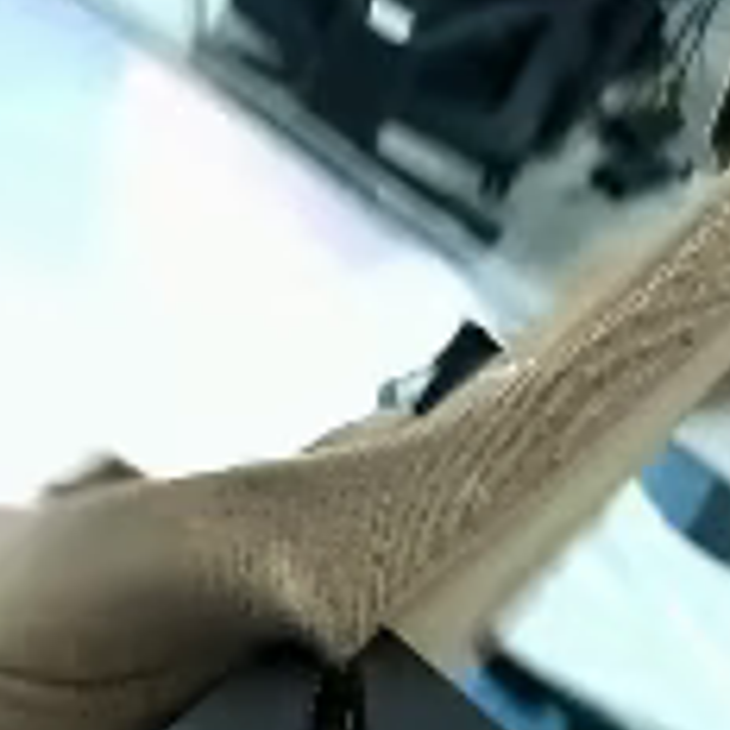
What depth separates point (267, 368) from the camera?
0.945 m

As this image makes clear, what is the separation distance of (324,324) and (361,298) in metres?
0.047

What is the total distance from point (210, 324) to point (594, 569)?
28.1 cm

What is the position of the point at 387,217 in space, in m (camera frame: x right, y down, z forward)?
(0.016, -0.109, 1.120)

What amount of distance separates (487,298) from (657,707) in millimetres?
364

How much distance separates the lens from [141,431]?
86.2 cm

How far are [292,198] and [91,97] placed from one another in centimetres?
15.6

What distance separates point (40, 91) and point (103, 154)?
6.8 centimetres

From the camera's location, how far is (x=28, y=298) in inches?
35.03

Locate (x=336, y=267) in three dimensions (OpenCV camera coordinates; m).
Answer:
(-0.020, -0.067, 1.049)

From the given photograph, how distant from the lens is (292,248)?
3.414 feet

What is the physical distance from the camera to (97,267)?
0.936 meters

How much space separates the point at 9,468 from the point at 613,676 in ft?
1.168

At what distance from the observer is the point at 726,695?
866 millimetres

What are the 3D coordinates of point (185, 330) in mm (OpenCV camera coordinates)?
(-111, -21, 934)

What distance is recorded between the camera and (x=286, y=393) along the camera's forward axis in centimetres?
93.9

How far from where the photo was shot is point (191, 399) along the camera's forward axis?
2.946 feet

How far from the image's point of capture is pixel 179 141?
1063 mm
